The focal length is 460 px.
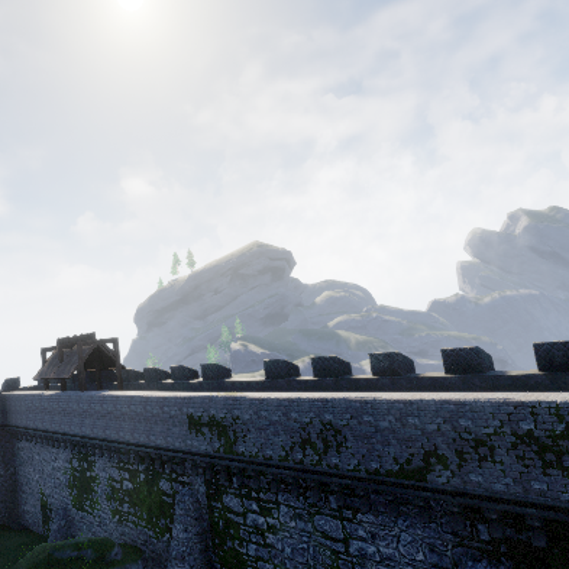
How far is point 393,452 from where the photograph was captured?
15.1 meters

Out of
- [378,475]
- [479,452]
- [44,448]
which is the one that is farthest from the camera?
[44,448]

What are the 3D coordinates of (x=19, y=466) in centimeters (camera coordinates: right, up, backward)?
(-2206, -1527, -3566)

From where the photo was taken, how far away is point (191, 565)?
67.7 feet

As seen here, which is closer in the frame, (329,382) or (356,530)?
(356,530)

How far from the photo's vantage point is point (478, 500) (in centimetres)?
1380

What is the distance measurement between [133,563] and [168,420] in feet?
23.7

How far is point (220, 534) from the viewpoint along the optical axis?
2080cm

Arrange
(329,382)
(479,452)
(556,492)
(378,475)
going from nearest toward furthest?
(556,492) → (479,452) → (378,475) → (329,382)

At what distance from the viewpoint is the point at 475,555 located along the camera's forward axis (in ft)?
46.7

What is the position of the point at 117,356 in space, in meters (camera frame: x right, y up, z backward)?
(-12.01, -5.27, -31.66)

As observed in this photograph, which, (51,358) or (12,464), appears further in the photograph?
(12,464)

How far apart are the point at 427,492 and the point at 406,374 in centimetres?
573

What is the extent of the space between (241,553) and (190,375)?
1102 cm

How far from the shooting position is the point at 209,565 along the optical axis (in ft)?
69.3

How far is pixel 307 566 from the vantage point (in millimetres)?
17874

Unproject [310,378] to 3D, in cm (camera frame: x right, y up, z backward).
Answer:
(104, -446, -2198)

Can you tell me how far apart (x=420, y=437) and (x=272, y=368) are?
10.2 m

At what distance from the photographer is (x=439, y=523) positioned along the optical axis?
14825mm

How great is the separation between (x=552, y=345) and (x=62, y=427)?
2797cm

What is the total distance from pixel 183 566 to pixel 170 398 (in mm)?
7459

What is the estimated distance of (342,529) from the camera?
16890 mm

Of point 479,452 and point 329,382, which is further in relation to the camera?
point 329,382
